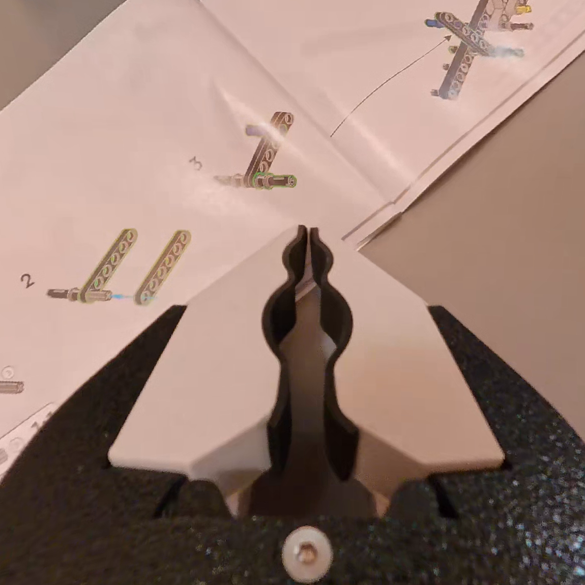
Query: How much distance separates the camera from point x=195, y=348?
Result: 8.7 cm
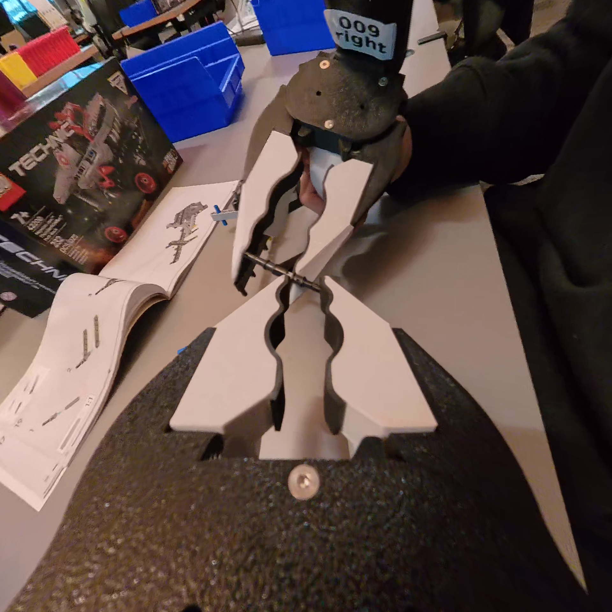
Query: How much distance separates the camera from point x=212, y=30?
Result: 51.4 cm
